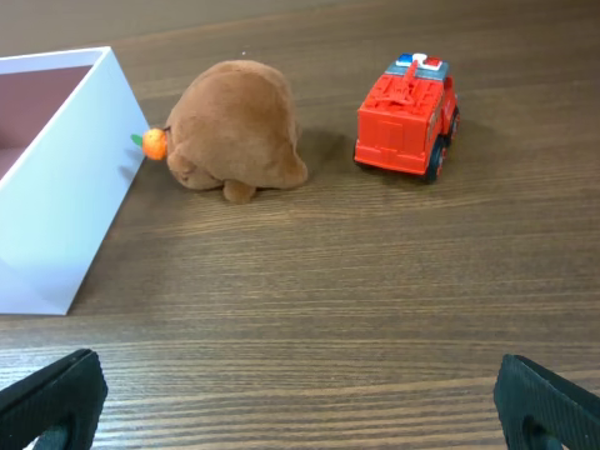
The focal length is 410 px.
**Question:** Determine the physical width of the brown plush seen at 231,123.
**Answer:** 9.3 cm

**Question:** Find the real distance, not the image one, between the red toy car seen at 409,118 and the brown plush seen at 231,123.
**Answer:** 11.4 cm

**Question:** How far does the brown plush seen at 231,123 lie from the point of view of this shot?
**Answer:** 26.7 cm

